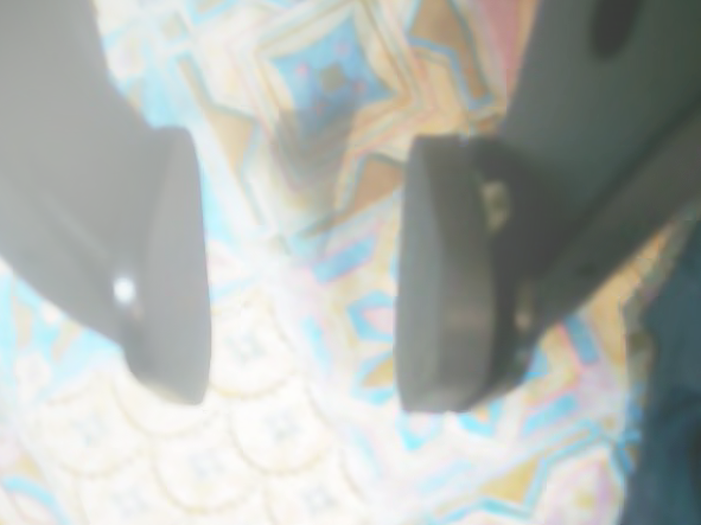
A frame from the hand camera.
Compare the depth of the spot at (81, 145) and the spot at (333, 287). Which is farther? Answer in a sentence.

Looking at the spot at (81, 145) and the spot at (333, 287), the one further back is the spot at (333, 287).

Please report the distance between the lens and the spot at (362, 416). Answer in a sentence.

The spot at (362, 416) sits 8.3 inches from the camera.

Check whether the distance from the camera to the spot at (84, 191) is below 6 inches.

yes

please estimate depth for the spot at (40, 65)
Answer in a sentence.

The z-distance from the camera to the spot at (40, 65) is 2.9 inches.

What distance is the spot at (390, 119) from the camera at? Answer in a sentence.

The z-distance from the camera to the spot at (390, 119) is 8.3 inches.

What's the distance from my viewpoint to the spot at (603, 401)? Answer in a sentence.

From where the picture was taken, the spot at (603, 401) is about 8.5 inches away.

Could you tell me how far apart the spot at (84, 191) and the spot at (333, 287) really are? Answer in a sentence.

In the real scene, the spot at (84, 191) and the spot at (333, 287) are separated by 5.3 inches, point to point.

